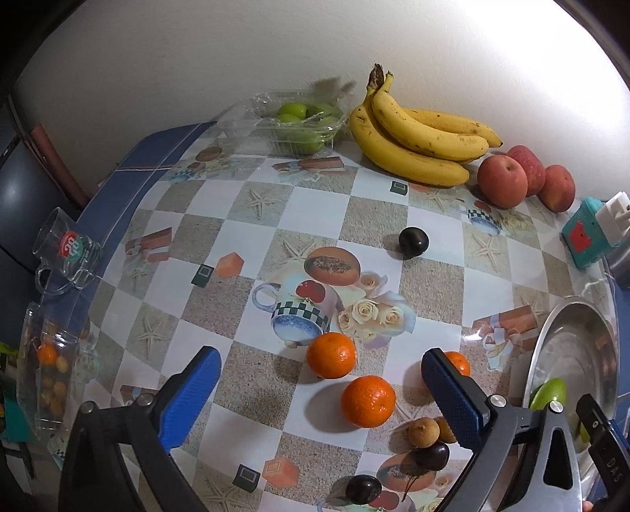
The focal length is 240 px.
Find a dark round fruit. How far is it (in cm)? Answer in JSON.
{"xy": [412, 239], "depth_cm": 21.1}
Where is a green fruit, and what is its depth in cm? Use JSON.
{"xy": [296, 109], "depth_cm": 32.0}
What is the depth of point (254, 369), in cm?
19.3
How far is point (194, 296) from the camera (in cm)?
22.7
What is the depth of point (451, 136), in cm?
22.4
